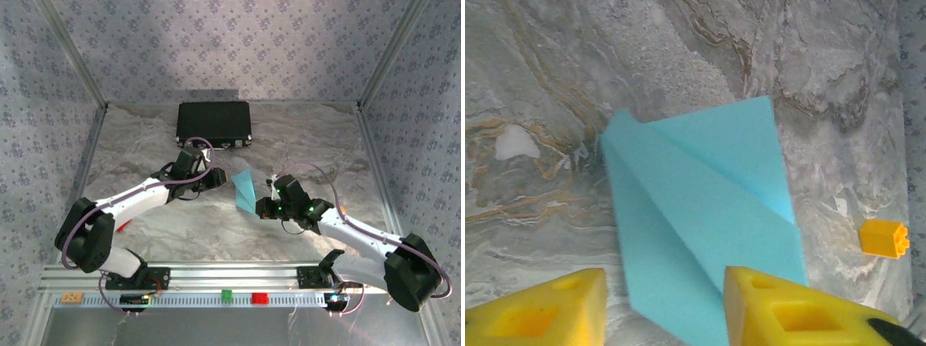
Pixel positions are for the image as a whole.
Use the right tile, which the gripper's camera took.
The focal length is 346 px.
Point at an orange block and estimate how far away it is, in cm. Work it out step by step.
Position in the image: (884, 238)
Endpoints: (882, 256), (886, 221)
Size in pixels = sqrt((886 - 882)**2 + (256 - 221)**2) = 35 px
Real size ~ 4.3 cm
Depth = focal length * real size / size in pixels = 346 * 4.3 / 35 = 42.5 cm
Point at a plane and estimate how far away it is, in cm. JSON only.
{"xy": [707, 208], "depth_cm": 17.3}
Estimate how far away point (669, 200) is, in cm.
17.4
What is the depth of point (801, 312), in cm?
7.1
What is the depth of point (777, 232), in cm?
17.1
